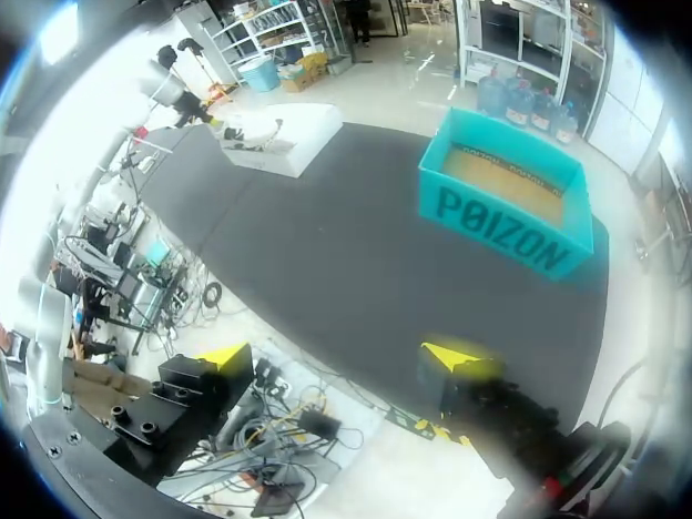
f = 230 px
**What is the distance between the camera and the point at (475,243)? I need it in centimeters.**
48.3

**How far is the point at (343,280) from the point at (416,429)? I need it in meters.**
0.966

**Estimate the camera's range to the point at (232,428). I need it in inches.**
32.9

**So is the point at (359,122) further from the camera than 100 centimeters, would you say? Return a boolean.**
true

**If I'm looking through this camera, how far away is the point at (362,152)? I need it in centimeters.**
67.7

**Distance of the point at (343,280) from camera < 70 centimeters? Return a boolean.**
true

